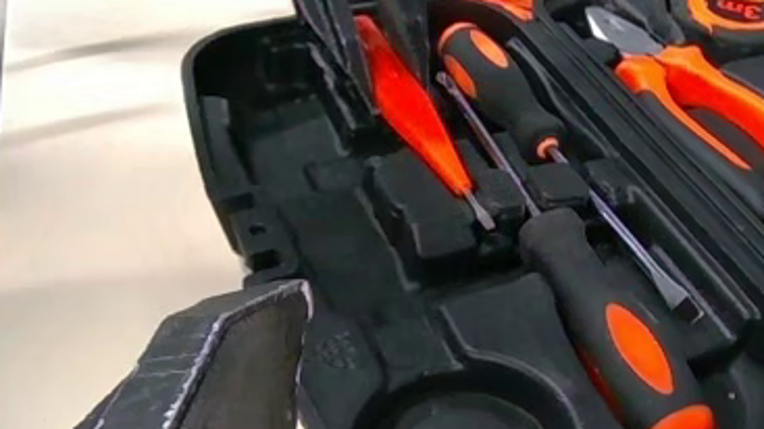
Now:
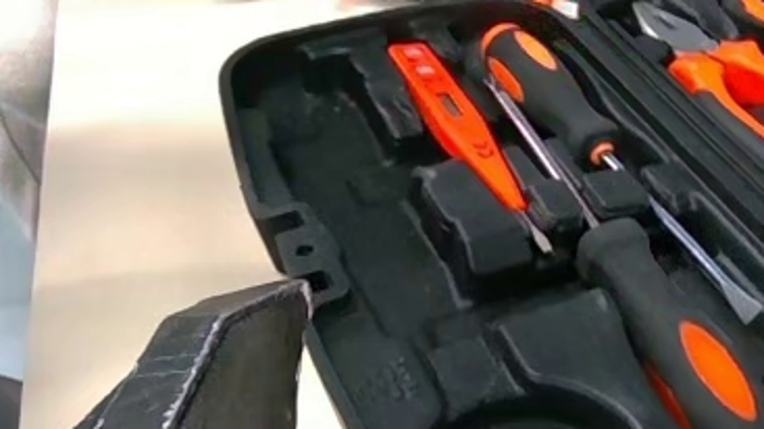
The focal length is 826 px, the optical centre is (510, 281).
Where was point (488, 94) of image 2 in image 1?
[441, 90]
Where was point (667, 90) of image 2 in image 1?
[611, 90]
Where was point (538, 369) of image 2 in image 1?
[475, 346]
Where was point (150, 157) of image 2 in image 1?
[111, 141]
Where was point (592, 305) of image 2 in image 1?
[528, 288]
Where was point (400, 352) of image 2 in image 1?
[347, 329]
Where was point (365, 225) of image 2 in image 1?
[318, 210]
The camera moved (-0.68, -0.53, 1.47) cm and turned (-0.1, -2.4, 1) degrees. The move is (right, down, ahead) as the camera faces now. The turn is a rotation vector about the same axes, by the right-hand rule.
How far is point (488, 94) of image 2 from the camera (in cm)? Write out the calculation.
Match in image 1: (441, 90)
Lens distortion: small
With the camera's turn undone = (441, 90) rotated by (0.1, 2.4, -1) degrees = (472, 90)
Disparity in x = 472 - 488 = -16 px
Pixels from centre = 472 - 510 = -38 px
Depth = (focal length * move right - pixels from centre * move ahead) / disparity = (826 * (-0.68) - (-38) * 1.47) / (-16) = (-561.68 - (-55.86)) / (-16) = -505.82 / (-16) = 31.6 cm
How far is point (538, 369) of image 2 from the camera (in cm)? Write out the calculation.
Match in image 1: (475, 346)
Lens distortion: small
With the camera's turn undone = (475, 346) rotated by (0.1, 2.4, -1) degrees = (511, 345)
Disparity in x = 511 - 538 = -27 px
Pixels from centre = 511 - 510 = 1 px
Depth = (focal length * move right - pixels from centre * move ahead) / disparity = (826 * (-0.68) - 1 * 1.47) / (-27) = (-561.68 - 1.47) / (-27) = -563.15 / (-27) = 20.9 cm
